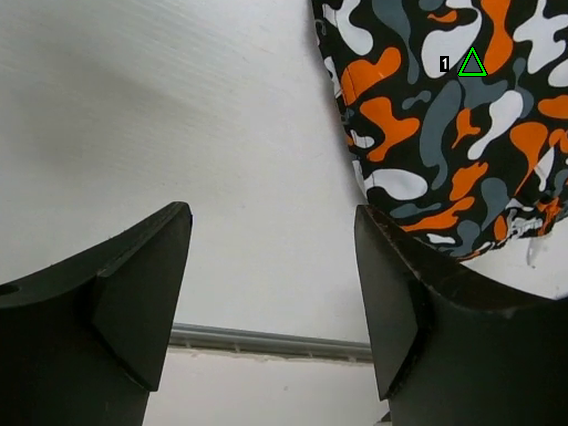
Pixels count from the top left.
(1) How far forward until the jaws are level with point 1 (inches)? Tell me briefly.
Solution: 6.0 inches in the pointing direction.
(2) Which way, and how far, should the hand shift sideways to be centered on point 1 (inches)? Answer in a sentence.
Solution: It's 5.0 inches right.
